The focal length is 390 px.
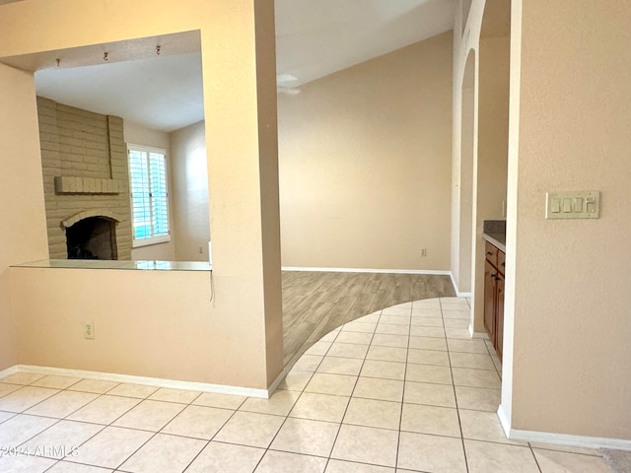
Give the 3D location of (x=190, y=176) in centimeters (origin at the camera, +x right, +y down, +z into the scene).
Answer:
(-226, -108, 710)

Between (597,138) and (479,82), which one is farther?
(479,82)

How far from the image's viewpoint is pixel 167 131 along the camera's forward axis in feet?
23.1

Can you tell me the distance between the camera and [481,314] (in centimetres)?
324

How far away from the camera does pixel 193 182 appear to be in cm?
709

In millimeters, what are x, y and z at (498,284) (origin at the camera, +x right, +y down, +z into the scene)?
(1233, 322, 2637)

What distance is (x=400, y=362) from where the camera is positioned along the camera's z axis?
2836 mm

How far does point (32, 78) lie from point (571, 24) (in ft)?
11.2

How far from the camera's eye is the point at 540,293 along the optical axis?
6.01 ft

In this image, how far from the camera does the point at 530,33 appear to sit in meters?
1.74

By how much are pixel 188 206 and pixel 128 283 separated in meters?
4.83

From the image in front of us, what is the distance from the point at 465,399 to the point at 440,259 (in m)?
3.80

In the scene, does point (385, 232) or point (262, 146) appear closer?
point (262, 146)

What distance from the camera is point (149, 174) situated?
6617 mm

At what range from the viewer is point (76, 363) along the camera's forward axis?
2709 millimetres

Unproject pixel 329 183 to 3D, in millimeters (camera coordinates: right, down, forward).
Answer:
(228, -840, 6223)

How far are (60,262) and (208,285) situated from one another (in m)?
1.24

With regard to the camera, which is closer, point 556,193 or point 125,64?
point 556,193

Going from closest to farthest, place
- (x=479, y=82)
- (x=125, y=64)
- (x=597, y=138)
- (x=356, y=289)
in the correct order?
(x=597, y=138) → (x=479, y=82) → (x=125, y=64) → (x=356, y=289)

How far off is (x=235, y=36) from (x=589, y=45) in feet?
5.69

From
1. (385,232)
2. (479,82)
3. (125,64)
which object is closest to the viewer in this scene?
(479,82)

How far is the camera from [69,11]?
2.43 meters

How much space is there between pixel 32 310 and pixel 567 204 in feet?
11.0
